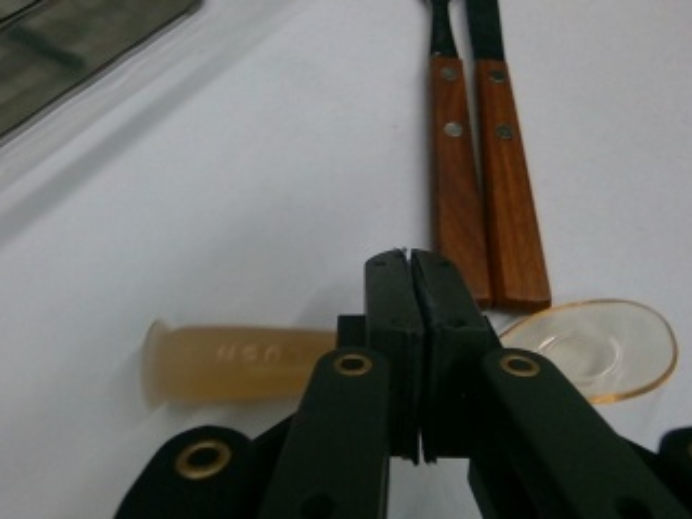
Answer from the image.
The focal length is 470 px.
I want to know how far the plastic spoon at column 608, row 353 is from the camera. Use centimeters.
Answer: 13.0
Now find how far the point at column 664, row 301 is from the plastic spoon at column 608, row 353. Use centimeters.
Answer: 2.8
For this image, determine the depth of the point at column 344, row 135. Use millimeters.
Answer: 165
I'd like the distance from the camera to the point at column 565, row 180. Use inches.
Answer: 6.3
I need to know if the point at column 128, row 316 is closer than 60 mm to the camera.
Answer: Nope.
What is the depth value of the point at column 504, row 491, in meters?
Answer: 0.063
